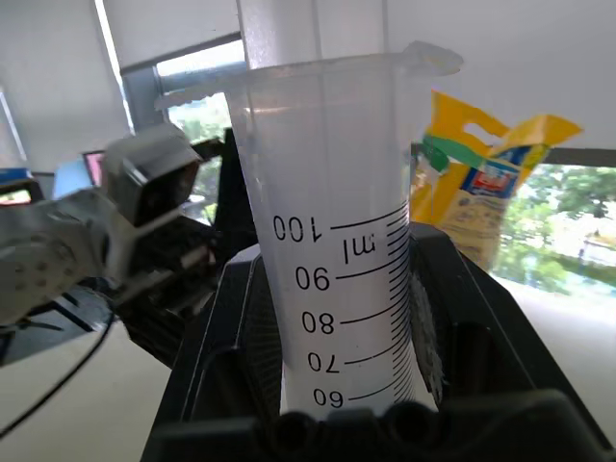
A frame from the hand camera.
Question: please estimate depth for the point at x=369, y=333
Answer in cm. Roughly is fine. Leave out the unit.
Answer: 8

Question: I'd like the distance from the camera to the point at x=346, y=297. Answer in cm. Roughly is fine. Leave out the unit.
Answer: 8

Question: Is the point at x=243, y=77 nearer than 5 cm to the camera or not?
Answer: No

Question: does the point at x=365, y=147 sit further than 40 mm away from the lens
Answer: Yes

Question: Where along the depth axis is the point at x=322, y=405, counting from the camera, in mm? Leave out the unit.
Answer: 87

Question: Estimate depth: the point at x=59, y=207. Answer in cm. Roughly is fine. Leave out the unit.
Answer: 25

